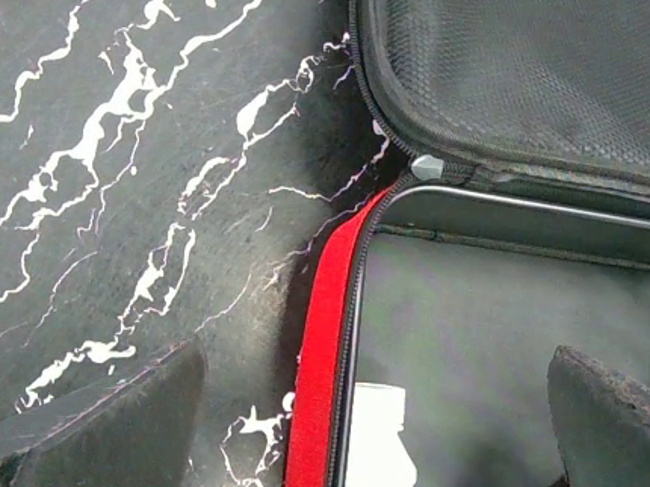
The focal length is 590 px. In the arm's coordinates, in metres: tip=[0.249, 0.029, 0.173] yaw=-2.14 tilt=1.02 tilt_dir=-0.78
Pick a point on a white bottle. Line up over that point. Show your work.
White bottle: pixel (380, 472)
Going straight down, the gripper lands at: (279, 355)
Gap right in the image ≈ 0.037 m
Gap up in the image ≈ -0.051 m
Image right, in the arm's axes = (cos(yaw), sin(yaw)) = (cos(-2.14), sin(-2.14)) = (-0.539, -0.842)
Image up, in the arm's axes = (-sin(yaw), cos(yaw)) = (0.842, -0.539)
Move = gap right · image right + gap up · image up = 0.037 · (-0.539, -0.842) + (-0.051) · (0.842, -0.539) = (-0.063, -0.004) m
New position = tip + move = (0.249, 0.029) + (-0.063, -0.004) = (0.186, 0.025) m
Length of the move = √((-0.063)² + (-0.004)²) = 0.063 m
Already lined up (within 0.02 m)? 0.063 ≥ 0.02, so no
